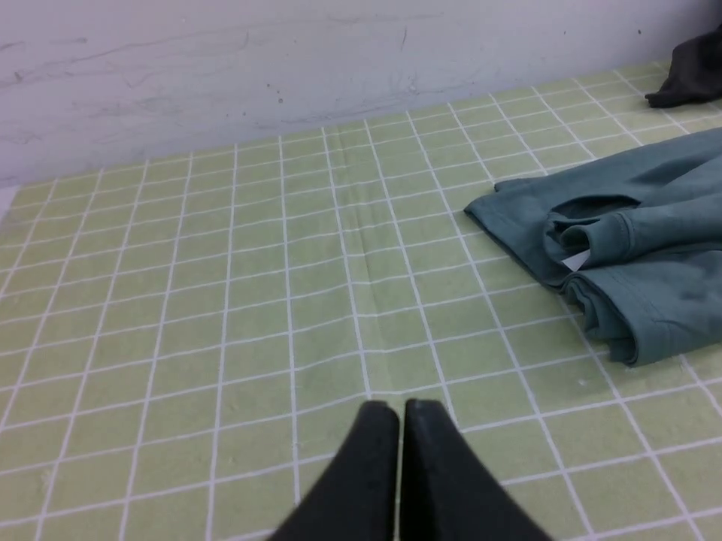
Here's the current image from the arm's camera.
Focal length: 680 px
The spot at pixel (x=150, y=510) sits 38 centimetres from the camera.
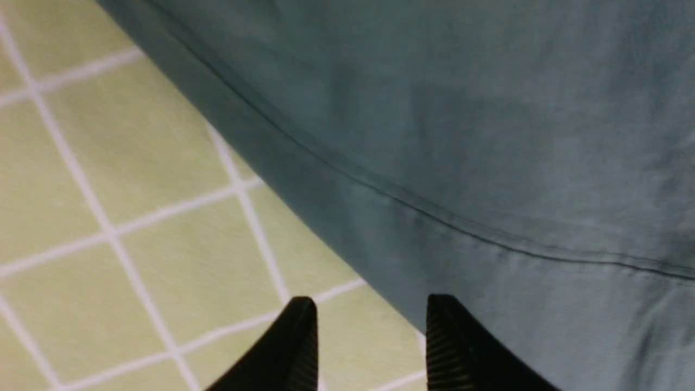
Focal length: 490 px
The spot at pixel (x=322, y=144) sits 15 centimetres from the camera.
